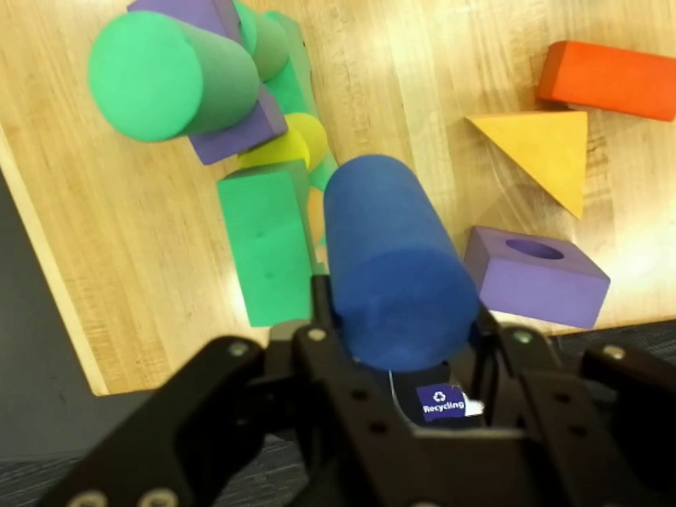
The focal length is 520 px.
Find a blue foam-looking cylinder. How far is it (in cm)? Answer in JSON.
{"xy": [398, 267], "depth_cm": 13.9}
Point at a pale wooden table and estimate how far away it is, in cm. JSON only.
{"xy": [126, 267], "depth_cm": 48.5}
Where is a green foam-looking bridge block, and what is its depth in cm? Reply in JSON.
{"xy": [267, 246], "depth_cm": 24.2}
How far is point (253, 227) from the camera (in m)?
0.240
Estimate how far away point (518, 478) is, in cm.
8.4
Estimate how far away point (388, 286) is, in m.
0.139
